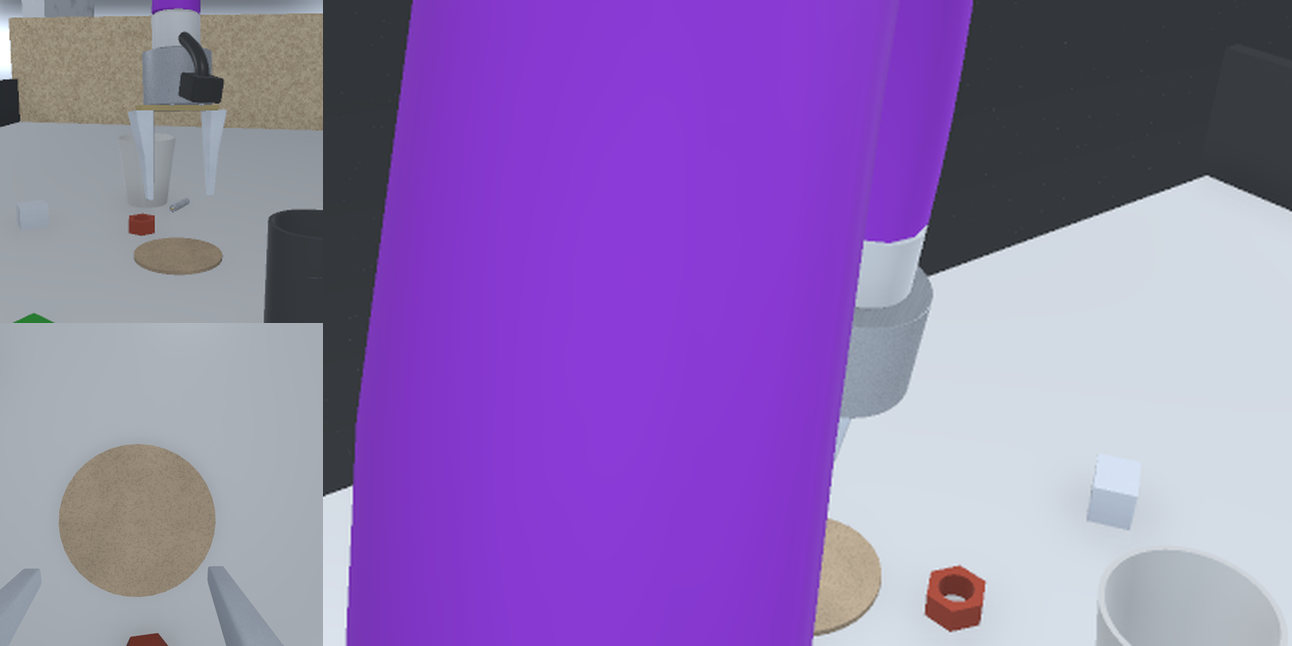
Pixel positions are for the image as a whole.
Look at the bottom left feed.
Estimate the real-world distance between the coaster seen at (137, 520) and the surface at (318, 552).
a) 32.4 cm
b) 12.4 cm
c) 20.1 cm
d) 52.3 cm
b
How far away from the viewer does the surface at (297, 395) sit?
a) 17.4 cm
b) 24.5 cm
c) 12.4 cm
a
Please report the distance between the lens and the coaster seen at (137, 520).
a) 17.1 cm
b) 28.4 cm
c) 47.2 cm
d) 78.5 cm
a
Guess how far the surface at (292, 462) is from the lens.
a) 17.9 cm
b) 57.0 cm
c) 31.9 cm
a
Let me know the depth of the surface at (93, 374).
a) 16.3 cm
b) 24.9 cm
a
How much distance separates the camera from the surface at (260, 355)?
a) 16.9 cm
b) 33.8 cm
a
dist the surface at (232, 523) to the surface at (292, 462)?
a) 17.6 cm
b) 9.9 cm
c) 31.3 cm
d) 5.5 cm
d
